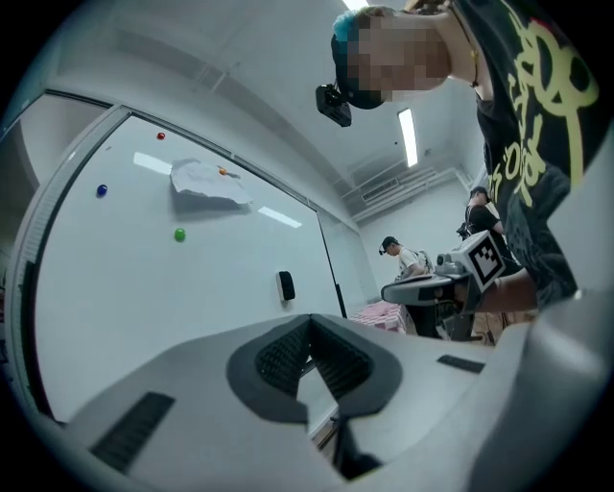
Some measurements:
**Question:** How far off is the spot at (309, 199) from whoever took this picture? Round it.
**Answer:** 66 inches.

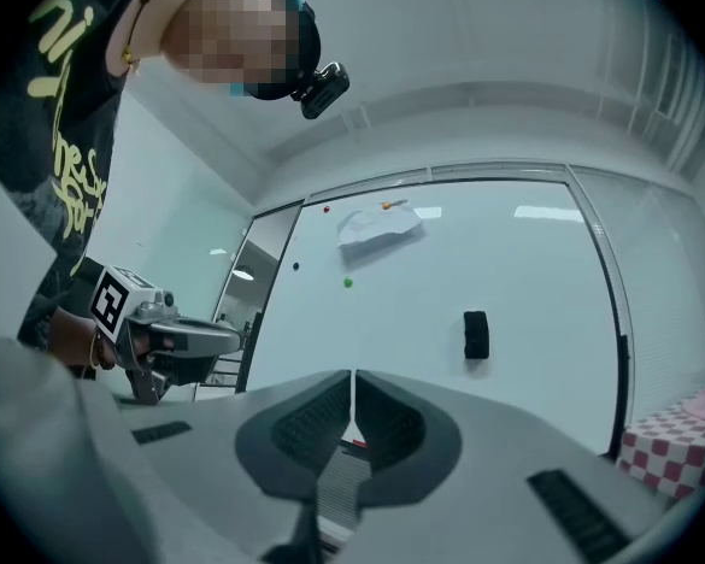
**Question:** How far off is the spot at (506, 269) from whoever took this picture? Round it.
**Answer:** 16 inches.

